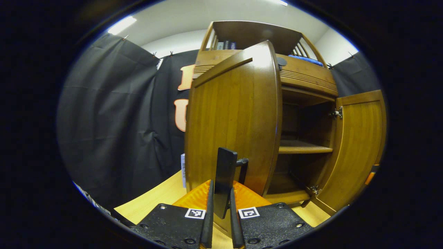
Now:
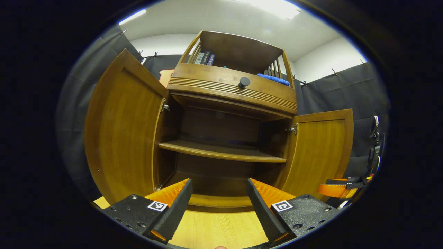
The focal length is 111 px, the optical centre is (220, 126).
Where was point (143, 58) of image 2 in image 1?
[159, 59]
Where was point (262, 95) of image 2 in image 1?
[301, 76]
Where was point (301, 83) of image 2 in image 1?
[327, 66]
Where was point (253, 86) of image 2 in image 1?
[289, 67]
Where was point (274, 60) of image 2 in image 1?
[297, 43]
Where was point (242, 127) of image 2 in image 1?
hidden
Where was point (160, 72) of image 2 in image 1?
[181, 68]
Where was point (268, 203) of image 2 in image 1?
on the gripper
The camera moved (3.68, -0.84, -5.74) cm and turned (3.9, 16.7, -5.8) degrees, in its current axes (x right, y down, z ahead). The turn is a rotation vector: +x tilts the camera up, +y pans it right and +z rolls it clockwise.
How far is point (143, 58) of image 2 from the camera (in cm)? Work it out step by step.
Match in image 1: (159, 59)
Lens distortion: too large to triangulate
Depth: about 84.4 cm
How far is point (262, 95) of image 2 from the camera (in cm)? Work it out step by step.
Match in image 1: (301, 76)
Lens distortion: too large to triangulate
Depth: about 40.1 cm
